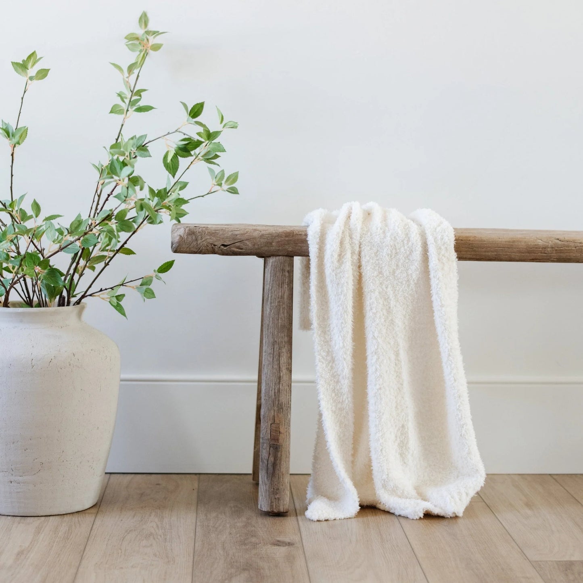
Guess the length of the bench leg near [276, 386].
I'd say 0.43 m.
Exceeds 0.07 m in width: the bench leg near [276, 386]? (Y/N)
N
Estimate how far from the lens the fluffy throw blanket near [386, 365] is.
Somewhere near 1.66 m.
What's the straight distance from the fluffy throw blanket near [386, 365] over to the thin brown stem near [14, 147]?
About 0.74 m apart.
